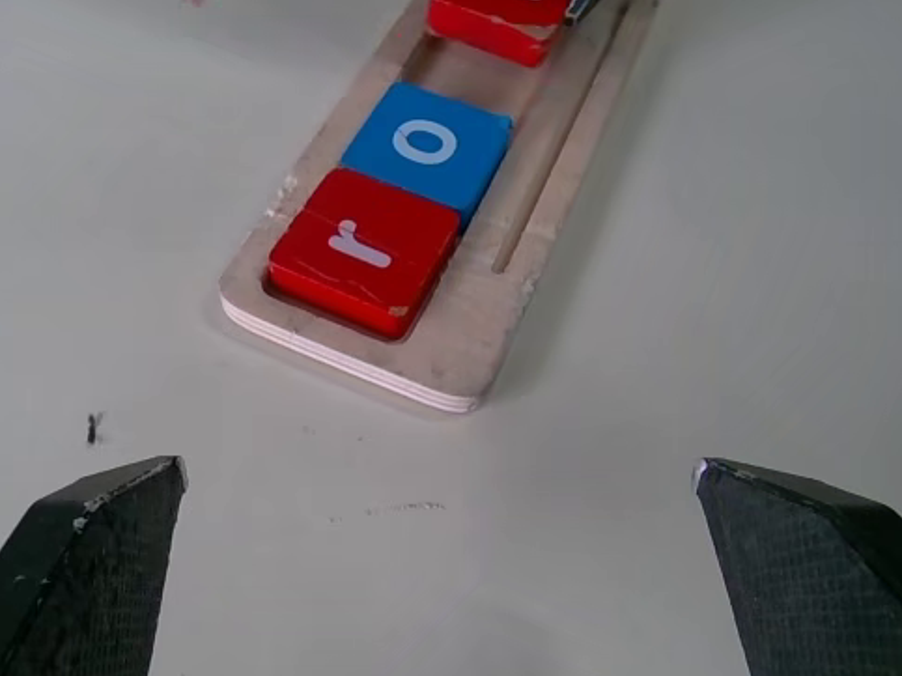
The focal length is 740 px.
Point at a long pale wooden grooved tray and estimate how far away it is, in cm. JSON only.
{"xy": [443, 365], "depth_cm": 14.5}
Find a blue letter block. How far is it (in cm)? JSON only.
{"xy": [428, 144], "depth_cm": 16.4}
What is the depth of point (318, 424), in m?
0.142
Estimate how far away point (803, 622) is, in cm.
7.8
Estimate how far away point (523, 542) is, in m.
0.135
